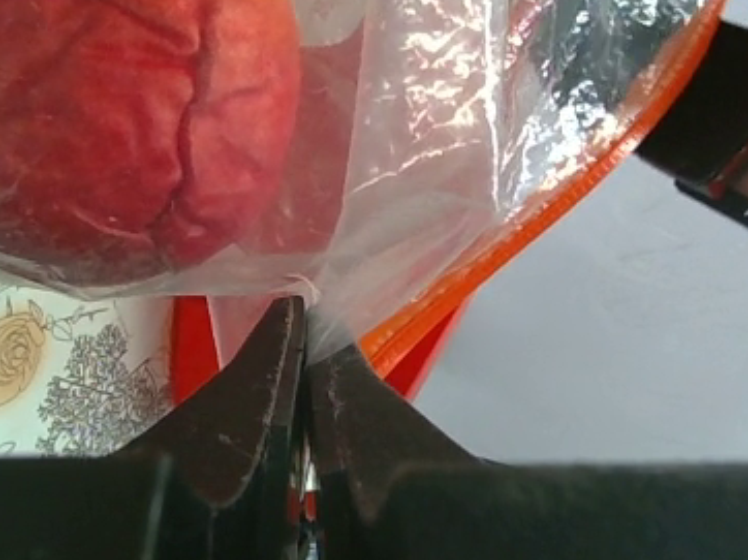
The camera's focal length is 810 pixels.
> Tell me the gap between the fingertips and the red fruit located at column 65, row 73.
About 7 centimeters.
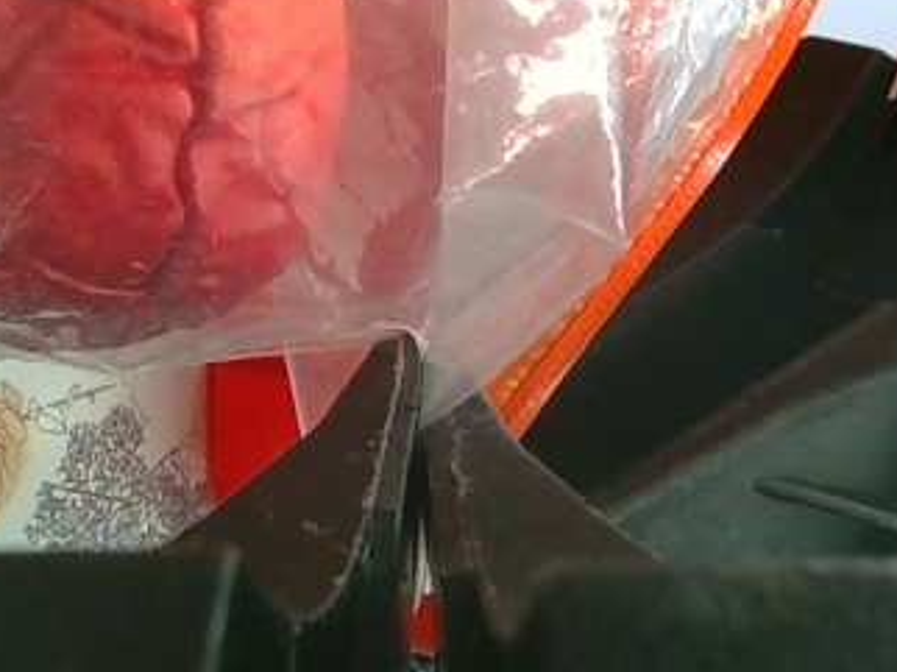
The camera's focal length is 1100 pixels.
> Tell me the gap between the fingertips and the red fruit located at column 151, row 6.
About 6 centimeters.
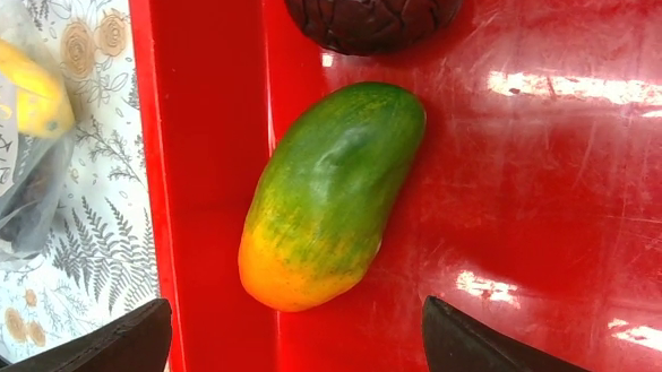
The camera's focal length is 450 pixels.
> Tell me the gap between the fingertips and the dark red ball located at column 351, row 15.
About 11 centimeters.
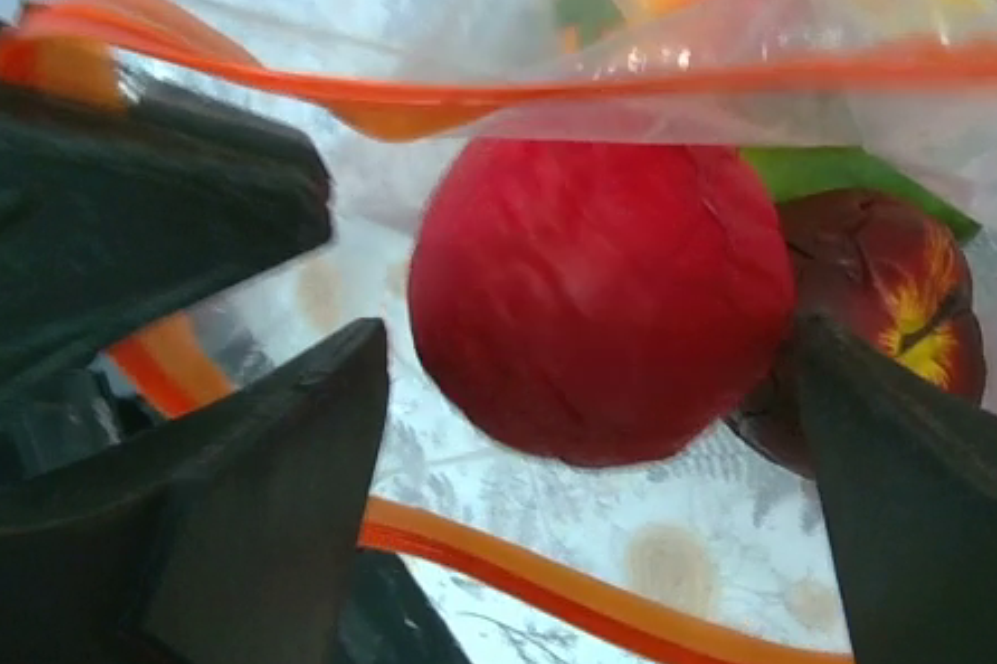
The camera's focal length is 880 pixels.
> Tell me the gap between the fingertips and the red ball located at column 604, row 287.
About 2 centimeters.
